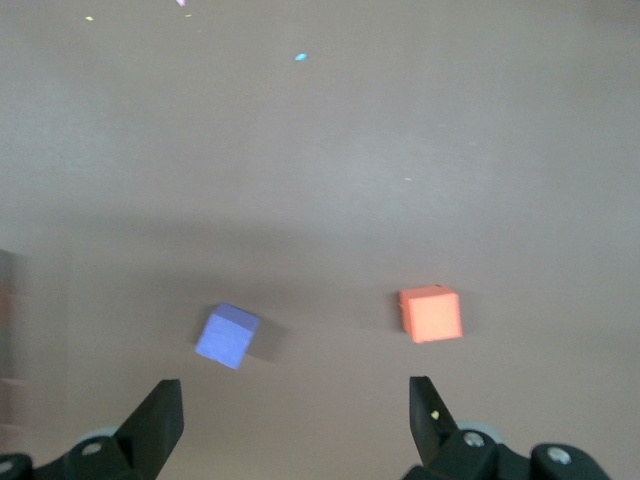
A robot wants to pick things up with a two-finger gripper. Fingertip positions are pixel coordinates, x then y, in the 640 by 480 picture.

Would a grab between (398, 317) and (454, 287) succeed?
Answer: Yes

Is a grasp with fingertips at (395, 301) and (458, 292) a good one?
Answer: Yes

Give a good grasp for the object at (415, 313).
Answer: [[405, 334], [443, 280]]

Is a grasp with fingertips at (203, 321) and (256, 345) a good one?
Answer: Yes

